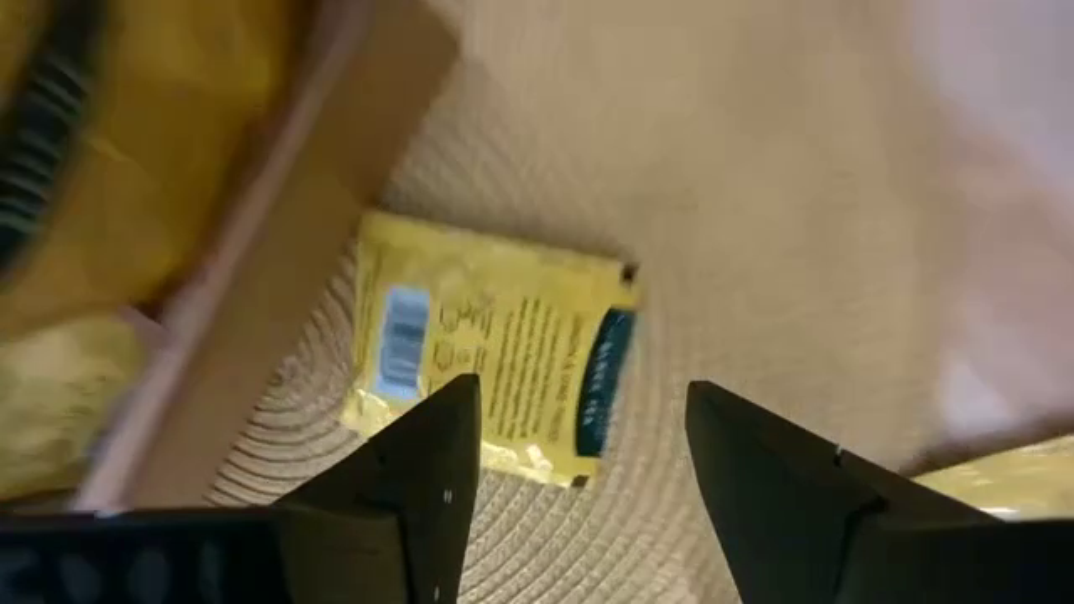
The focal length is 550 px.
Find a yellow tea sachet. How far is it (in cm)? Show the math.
Position in the image: (495, 368)
Opposite edges: (355, 320), (617, 381)
Apparent size = √((617 - 355)² + (381 - 320)²) = 269 px
True size ≈ 7.5 cm
Depth = focal length × true size / apparent size = 550 × 7.5 / 269 = 15.3 cm
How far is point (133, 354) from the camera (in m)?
0.11
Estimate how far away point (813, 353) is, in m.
0.14
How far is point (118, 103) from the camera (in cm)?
7.7
